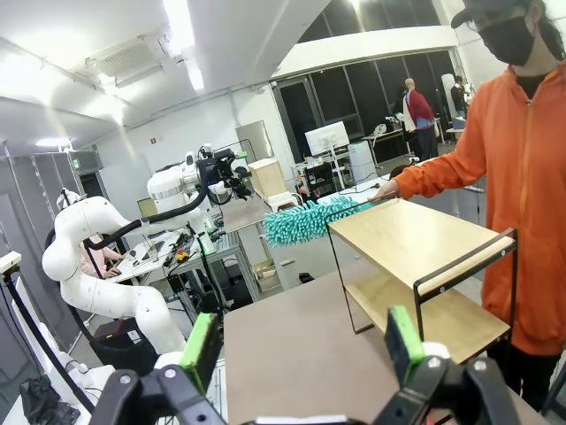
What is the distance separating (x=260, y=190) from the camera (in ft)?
8.682

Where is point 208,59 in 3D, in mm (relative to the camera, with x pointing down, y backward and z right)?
(-2114, -3772, -967)

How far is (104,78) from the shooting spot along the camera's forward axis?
2.969m

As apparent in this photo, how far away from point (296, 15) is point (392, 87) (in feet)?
12.112

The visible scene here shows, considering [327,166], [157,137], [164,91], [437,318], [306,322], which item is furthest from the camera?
[157,137]

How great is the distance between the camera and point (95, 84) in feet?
9.695

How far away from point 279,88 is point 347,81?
1.413 meters

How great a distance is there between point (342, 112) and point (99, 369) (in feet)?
20.671

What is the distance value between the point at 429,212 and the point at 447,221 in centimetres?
7.5

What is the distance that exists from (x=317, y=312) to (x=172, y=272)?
5.260ft

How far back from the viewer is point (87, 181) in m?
5.141

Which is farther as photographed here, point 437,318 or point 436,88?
point 436,88

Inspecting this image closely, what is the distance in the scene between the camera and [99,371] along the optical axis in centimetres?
103.5

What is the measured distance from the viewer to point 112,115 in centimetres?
444.1

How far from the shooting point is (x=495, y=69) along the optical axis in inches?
182.90

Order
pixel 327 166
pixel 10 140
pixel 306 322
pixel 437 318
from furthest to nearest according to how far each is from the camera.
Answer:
pixel 327 166 → pixel 10 140 → pixel 306 322 → pixel 437 318

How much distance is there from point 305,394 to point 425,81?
707.7cm

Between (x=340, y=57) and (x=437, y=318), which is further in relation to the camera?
(x=340, y=57)

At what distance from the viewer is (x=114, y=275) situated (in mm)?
2395

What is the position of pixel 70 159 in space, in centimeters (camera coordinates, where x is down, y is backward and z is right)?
(-97.6, -429.6, -339.6)

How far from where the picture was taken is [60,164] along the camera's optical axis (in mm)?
4045

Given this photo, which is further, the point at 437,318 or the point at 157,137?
the point at 157,137

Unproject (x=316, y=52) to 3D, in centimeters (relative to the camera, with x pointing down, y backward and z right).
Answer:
(-322.5, -555.1, 66.1)
